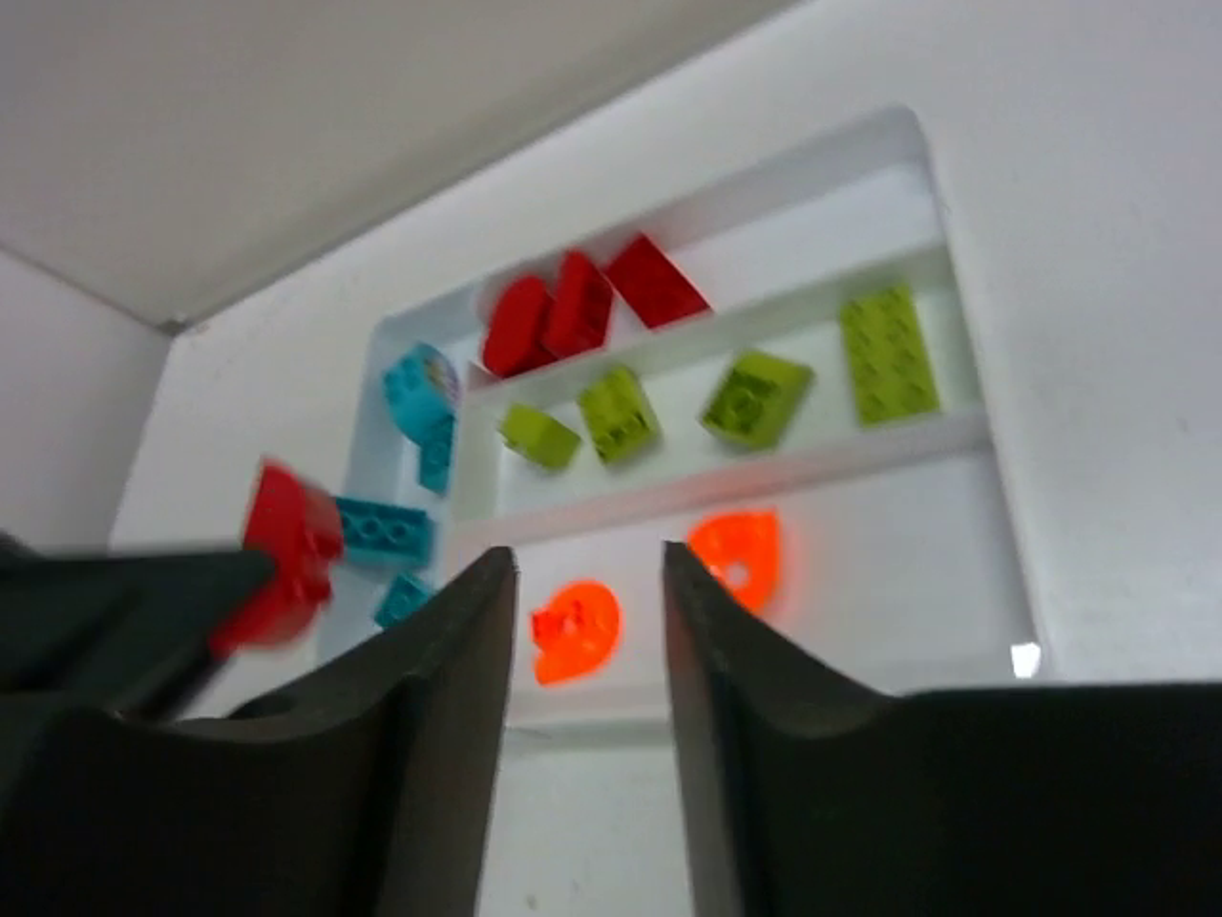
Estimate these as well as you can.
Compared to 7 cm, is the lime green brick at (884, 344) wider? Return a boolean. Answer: false
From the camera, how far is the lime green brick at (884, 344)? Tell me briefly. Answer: Somewhere near 31.6 cm.
